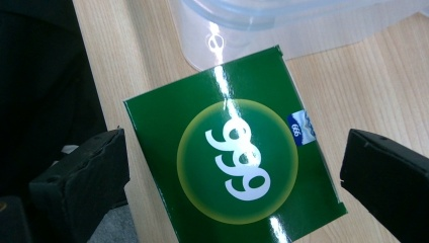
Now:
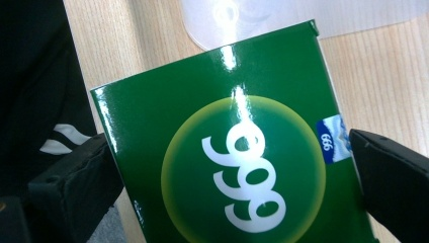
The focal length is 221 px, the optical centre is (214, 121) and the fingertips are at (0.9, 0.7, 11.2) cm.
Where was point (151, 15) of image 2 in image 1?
[155, 46]
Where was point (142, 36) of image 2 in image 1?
[147, 63]
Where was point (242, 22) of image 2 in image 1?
[229, 48]
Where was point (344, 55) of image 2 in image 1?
[314, 69]
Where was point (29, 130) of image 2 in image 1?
[39, 152]
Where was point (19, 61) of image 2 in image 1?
[38, 89]
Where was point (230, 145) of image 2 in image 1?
[225, 135]
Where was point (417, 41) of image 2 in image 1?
[371, 56]
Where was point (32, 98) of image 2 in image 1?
[45, 122]
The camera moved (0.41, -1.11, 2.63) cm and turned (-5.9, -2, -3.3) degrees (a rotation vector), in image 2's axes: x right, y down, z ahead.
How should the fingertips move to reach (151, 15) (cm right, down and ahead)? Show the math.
In image 1: (155, 46)
Lens distortion: small, but there's too little parallax to triangulate reliably
Depth ~ 14.4 cm
Right of the camera = (x - centre x) * depth / focal length = (151 - 214) * 14.4 / 221 = -4.1 cm
Down from the camera = (y - centre y) * depth / focal length = (15 - 121) * 14.4 / 221 = -6.9 cm
Offset = (right, down, depth) - fingertips = (-4.1, -6.9, 14.4) - (0.9, 0.7, 11.2) = (-5.0, -7.6, 3.2) cm
If I closed now, would that point be between the fingertips? no
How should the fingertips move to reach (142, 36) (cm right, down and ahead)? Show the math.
In image 1: (147, 63)
Lens distortion: small, but there's too little parallax to triangulate reliably
Depth ~ 14.3 cm
Right of the camera = (x - centre x) * depth / focal length = (142 - 214) * 14.3 / 221 = -4.7 cm
Down from the camera = (y - centre y) * depth / focal length = (36 - 121) * 14.3 / 221 = -5.5 cm
Offset = (right, down, depth) - fingertips = (-4.7, -5.5, 14.3) - (0.9, 0.7, 11.2) = (-5.6, -6.2, 3.1) cm
If I closed now, would that point be between the fingertips? no
